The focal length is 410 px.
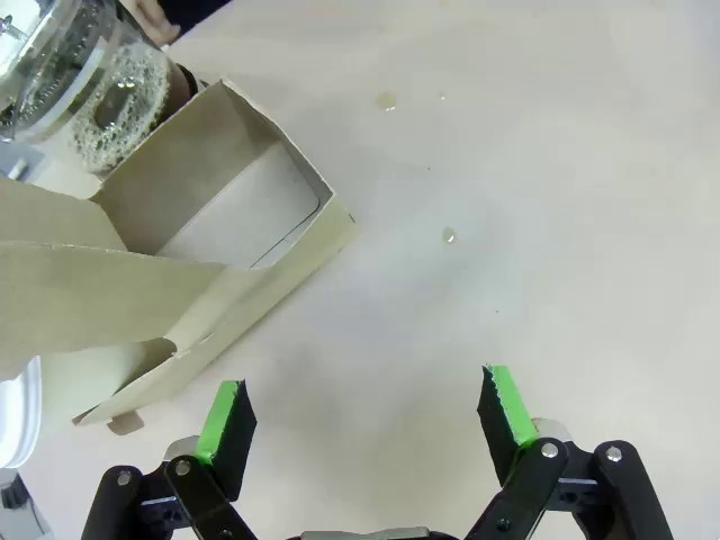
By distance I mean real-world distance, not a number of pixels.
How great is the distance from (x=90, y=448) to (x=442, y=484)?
0.274 metres

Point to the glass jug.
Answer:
[79, 79]

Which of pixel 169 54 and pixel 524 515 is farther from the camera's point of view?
pixel 169 54

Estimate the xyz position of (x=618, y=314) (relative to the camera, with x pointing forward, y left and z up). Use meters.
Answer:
(0.221, -0.163, -0.024)

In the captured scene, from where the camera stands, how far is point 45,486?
0.878ft

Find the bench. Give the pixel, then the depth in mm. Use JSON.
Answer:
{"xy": [540, 169], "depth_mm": 234}

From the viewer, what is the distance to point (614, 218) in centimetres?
22.5

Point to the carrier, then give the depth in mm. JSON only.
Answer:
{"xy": [246, 304], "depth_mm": 213}

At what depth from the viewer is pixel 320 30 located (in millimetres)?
260

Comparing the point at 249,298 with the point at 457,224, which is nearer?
the point at 249,298

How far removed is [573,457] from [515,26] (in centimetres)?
27.9

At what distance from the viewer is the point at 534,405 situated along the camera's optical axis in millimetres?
224

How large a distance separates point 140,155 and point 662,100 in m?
0.347

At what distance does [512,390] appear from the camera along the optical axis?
0.402 feet

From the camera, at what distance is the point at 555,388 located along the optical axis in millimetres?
223

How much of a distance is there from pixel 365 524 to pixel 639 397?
0.650ft

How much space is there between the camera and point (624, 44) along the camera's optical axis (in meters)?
0.230

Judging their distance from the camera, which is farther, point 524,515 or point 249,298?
point 249,298

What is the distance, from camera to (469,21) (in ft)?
0.807

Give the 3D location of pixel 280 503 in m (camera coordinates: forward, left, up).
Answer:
(0.240, 0.053, -0.151)
